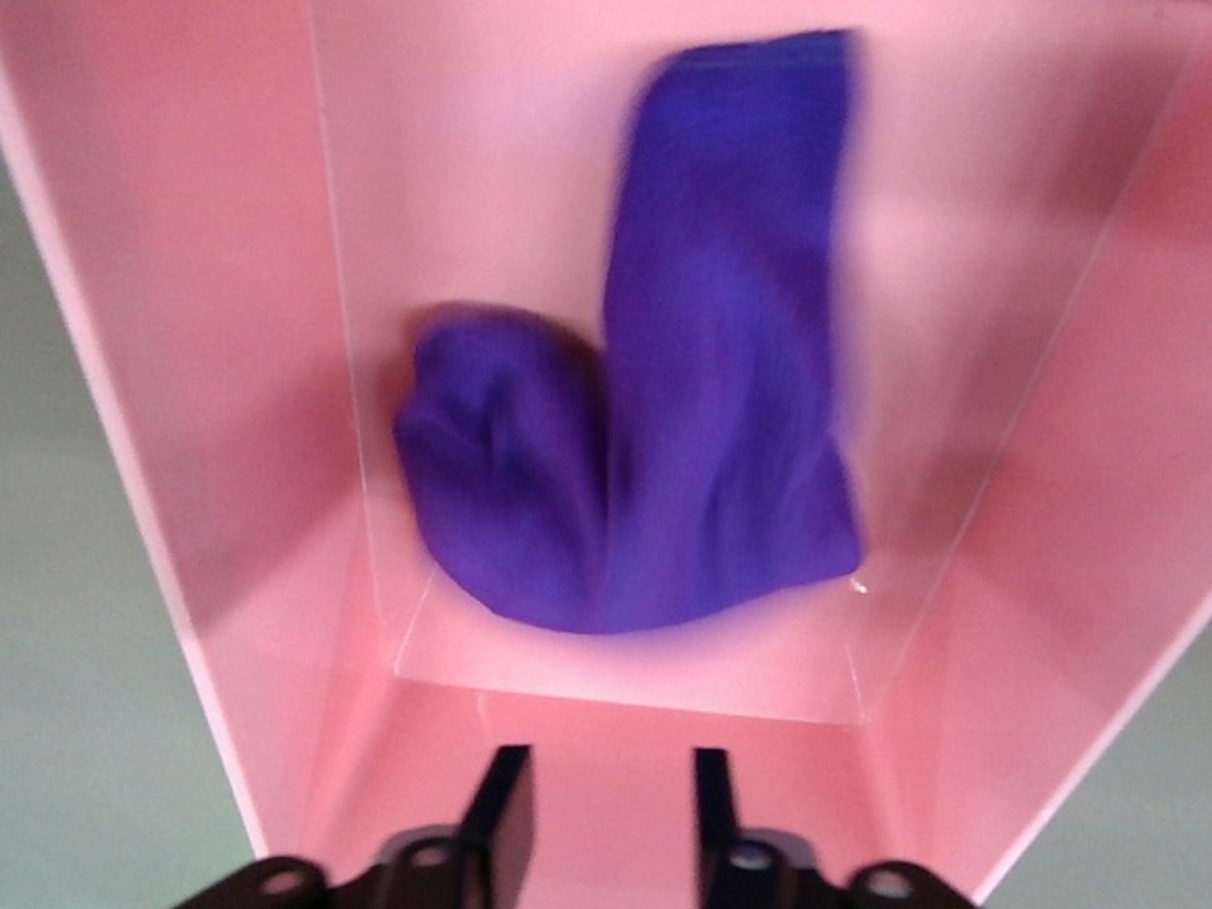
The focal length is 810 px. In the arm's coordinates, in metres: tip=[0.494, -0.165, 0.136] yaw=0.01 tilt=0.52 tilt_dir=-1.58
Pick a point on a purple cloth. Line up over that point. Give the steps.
Purple cloth: at (657, 487)
Going straight down, the gripper lands at: (634, 485)
Offset right in the picture ≈ 0.007 m
Offset up in the picture ≈ -0.001 m
Picture right, in the arm's axes = (cos(yaw), sin(yaw)) = (cos(0.01), sin(0.01)) = (1.000, 0.010)
Picture up, in the arm's axes = (-sin(yaw), cos(yaw)) = (-0.010, 1.000)
Move = offset right · picture right + offset up · picture up = 0.007 · (1.000, 0.010) + (-0.001) · (-0.010, 1.000) = (0.007, -0.001) m
New position = tip + move = (0.494, -0.165) + (0.007, -0.001) = (0.501, -0.166) m
Distance to move = √(0.007² + (-0.001)²) = 0.007 m
Lined up before moving (within 0.02 m)? 0.007 < 0.02, so yes
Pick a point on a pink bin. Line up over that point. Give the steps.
Pink bin: at (1084, 254)
Going straight down, the gripper lands at: (634, 485)
Offset right in the picture ≈ 0.135 m
Offset up in the picture ≈ 0.062 m
Picture right, in the arm's axes = (cos(yaw), sin(yaw)) = (cos(0.01), sin(0.01)) = (1.000, 0.010)
Picture up, in the arm's axes = (-sin(yaw), cos(yaw)) = (-0.010, 1.000)
Move = offset right · picture right + offset up · picture up = 0.135 · (1.000, 0.010) + 0.062 · (-0.010, 1.000) = (0.134, 0.063) m
New position = tip + move = (0.494, -0.165) + (0.134, 0.063) = (0.628, -0.102) m
Distance to move = √(0.134² + 0.063²) = 0.148 m
Lined up before moving (within 0.02 m)? 0.148 ≥ 0.02, so no
